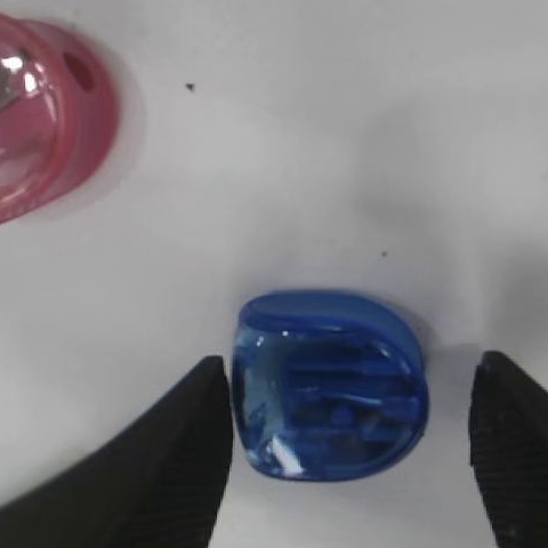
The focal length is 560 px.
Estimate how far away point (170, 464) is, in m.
0.084
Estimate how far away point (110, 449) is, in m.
0.082
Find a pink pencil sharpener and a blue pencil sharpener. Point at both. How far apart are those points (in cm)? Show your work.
Pink pencil sharpener: at (37, 120), depth ~ 10.4 cm
Blue pencil sharpener: at (329, 387), depth ~ 11.2 cm
Gap across the image ~ 7.4 cm
Depth gap = 11.2 - 10.4 = 0.8 cm
Straight-line distance = sqrt(gap across the image**2 + depth gap**2) = sqrt(7.4**2 + 0.8**2) = 7.4 cm
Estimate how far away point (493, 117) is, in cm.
11.2
